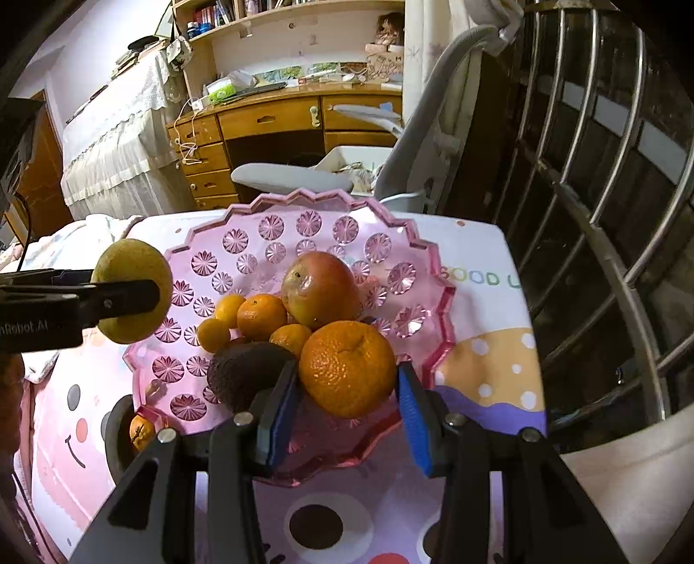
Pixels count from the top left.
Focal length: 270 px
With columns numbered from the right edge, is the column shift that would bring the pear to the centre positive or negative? Negative
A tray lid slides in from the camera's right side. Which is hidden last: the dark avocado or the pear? The pear
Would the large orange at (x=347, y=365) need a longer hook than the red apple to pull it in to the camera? No
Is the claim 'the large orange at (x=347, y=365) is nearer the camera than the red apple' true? Yes
